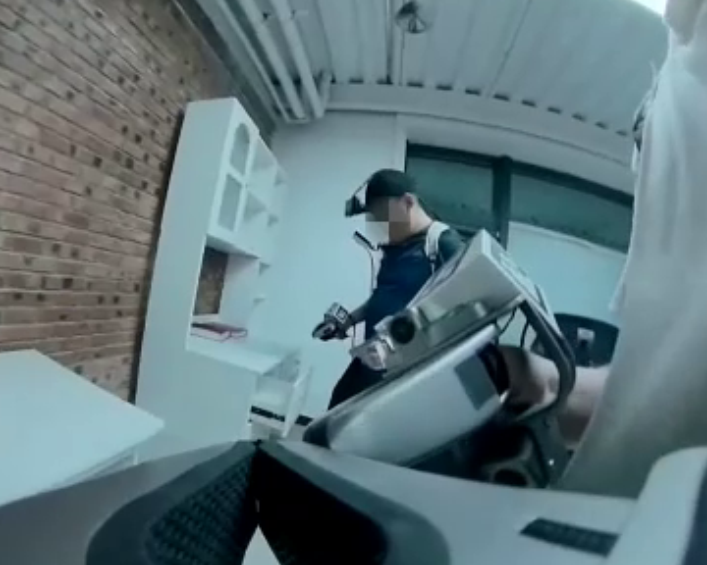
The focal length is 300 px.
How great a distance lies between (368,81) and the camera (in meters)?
2.450

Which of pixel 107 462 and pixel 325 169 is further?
pixel 325 169

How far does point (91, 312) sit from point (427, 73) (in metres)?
2.864

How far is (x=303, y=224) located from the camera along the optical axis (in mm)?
2326

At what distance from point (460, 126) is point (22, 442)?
322.6 centimetres

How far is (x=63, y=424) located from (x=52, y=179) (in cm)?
82.5

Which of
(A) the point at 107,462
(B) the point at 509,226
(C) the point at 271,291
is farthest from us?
(B) the point at 509,226

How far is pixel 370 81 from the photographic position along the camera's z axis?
2.454 metres

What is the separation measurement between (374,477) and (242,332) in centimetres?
174.6

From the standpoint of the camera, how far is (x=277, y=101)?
2.107 metres

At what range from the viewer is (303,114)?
228.2cm

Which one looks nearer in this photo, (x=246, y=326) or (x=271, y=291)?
(x=246, y=326)

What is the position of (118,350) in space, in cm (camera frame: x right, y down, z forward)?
(-105.8, 31.7, 105.0)

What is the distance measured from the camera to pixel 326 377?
7.310 ft

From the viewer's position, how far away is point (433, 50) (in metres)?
1.982

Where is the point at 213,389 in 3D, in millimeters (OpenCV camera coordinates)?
(-577, 465, 1112)

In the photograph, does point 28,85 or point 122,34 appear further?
point 122,34

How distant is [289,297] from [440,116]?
2.017 metres

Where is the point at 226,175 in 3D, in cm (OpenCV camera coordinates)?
(-56.2, -51.4, 125.1)

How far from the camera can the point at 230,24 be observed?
1.333 metres

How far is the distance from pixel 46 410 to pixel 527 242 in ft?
10.673

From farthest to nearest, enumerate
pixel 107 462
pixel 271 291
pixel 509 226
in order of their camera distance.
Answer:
1. pixel 509 226
2. pixel 271 291
3. pixel 107 462

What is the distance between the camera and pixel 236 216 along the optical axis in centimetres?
141.1
